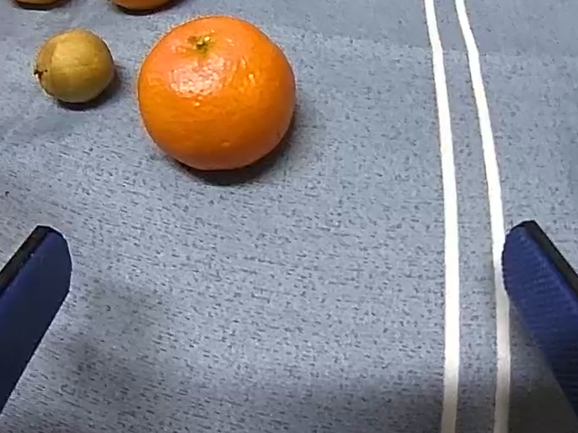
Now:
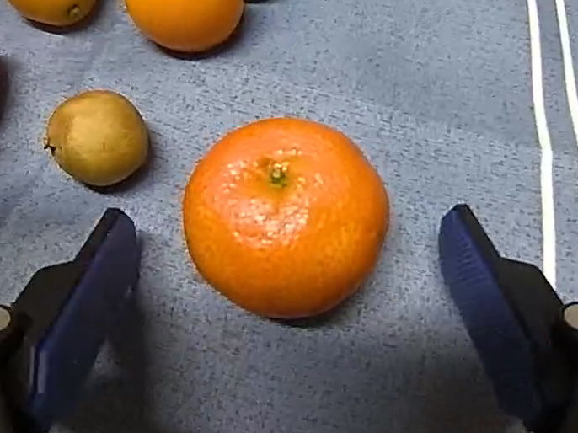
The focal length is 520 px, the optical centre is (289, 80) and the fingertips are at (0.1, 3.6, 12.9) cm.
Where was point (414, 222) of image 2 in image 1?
[325, 105]
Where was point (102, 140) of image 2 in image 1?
[78, 56]
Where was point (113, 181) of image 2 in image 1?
[86, 97]
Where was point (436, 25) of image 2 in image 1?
out of view
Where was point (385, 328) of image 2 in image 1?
[306, 182]
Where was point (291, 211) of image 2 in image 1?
[211, 62]
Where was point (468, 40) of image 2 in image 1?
out of view
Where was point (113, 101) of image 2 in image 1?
[86, 34]
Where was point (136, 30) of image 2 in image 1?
[103, 0]
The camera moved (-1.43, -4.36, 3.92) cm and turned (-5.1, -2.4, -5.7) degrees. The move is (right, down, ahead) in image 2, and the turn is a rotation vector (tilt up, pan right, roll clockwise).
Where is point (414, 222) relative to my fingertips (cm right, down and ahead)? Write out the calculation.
Same point in image 1: (325, 105)
Lens distortion: small
With the camera's turn undone = (325, 105) rotated by (5.1, 2.4, 5.7) degrees = (347, 63)
Parallax in y = 63 − 222 = -159 px
Pixels from centre = 63 − 80 = -17 px
Depth = (focal length × move down − pixels from centre × move ahead) ÷ parallax = (520 × (-4.36) − (-17) × 3.92) ÷ (-159) = (-2267.2 − (-66.64)) ÷ (-159) = -2200.56 ÷ (-159) = 13.8 cm
Right of the camera ≈ 3.5 cm
Down from the camera ≈ 4.0 cm
Offset = (right, down, depth) − fingertips = (3.5, 4.0, 13.8) − (0.1, 3.6, 12.9) = (3.4, 0.4, 0.9) cm
If I closed now, would that point be between the fingertips? maybe
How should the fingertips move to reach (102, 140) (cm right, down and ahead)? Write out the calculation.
Same point in image 1: (78, 56)
Lens distortion: noticeable, but triangulation still works here
With the camera's turn undone = (78, 56) rotated by (5.1, 2.4, 5.7) degrees = (107, -10)
Parallax in y = -10 − 140 = -150 px
Pixels from centre = -10 − 80 = -90 px
Depth = (focal length × move down − pixels from centre × move ahead) ÷ parallax = (520 × (-4.36) − (-90) × 3.92) ÷ (-150) = (-2267.2 − (-352.8)) ÷ (-150) = -1914.4 ÷ (-150) = 12.8 cm
Right of the camera ≈ -4.9 cm
Down from the camera ≈ 1.6 cm
Offset = (right, down, depth) − fingertips = (-4.9, 1.6, 12.8) − (0.1, 3.6, 12.9) = (-5.0, -2.0, -0.1) cm
If I closed now, would that point be between the fingertips? no
